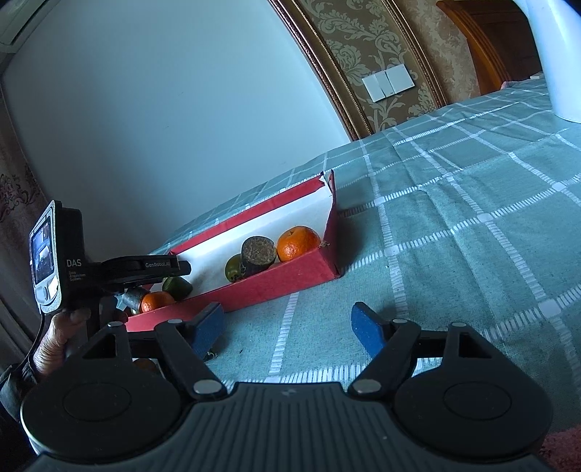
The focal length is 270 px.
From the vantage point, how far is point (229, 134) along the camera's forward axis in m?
0.877

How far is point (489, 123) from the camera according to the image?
1.056ft

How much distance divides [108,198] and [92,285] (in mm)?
952

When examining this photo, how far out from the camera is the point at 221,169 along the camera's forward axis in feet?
3.036

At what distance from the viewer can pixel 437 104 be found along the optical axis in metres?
0.771

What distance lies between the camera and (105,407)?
4.1 centimetres

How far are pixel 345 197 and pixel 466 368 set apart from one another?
327mm

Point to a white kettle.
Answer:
(555, 61)

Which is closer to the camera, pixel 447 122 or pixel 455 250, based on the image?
pixel 455 250

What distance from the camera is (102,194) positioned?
0.929 meters

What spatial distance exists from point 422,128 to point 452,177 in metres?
0.271

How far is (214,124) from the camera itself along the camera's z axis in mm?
859

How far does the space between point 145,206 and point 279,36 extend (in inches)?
31.74

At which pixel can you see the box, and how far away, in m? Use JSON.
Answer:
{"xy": [275, 283], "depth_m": 0.237}

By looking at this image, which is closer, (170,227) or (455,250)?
(455,250)

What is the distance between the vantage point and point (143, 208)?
967 mm

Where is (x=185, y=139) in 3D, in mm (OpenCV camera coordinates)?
(-365, -365, 876)

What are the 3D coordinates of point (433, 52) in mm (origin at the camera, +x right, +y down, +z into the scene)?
(555, -719, 733)

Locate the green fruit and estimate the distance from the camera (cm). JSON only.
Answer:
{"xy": [178, 287], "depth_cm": 34.1}

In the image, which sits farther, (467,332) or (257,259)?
(257,259)
